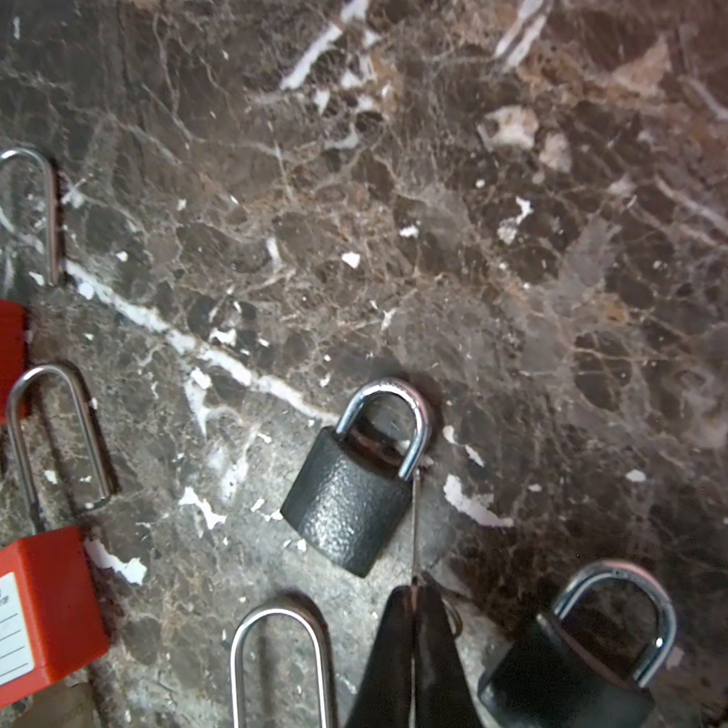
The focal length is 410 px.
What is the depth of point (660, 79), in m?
0.11
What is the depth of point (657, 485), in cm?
10.6
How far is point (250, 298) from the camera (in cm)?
14.0
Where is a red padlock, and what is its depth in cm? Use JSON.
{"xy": [23, 597], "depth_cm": 13.5}
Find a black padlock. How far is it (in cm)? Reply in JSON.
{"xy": [347, 504], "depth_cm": 11.4}
